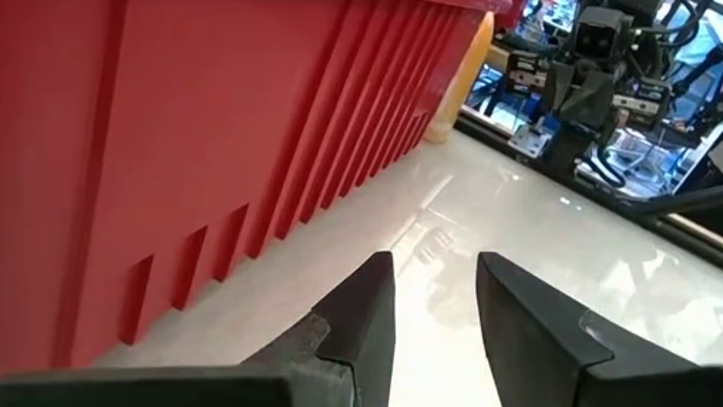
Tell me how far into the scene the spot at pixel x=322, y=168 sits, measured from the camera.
336 mm
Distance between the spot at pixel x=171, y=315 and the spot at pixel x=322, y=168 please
137 mm
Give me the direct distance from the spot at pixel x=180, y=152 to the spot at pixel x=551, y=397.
158 mm
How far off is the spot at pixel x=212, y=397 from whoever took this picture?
37 mm
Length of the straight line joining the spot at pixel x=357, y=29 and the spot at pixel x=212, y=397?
249 mm
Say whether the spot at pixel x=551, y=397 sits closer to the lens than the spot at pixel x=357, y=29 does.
yep
